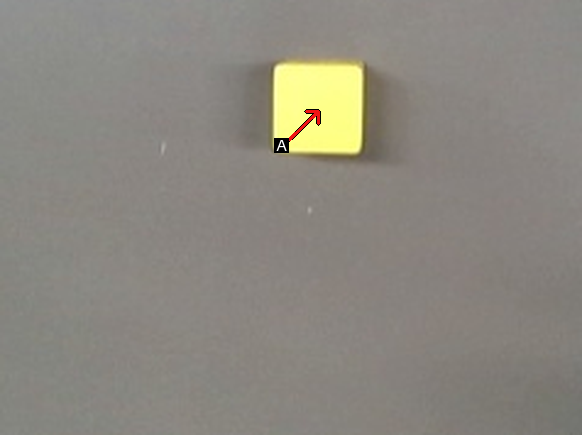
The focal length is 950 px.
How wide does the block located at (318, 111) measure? 0.055 m
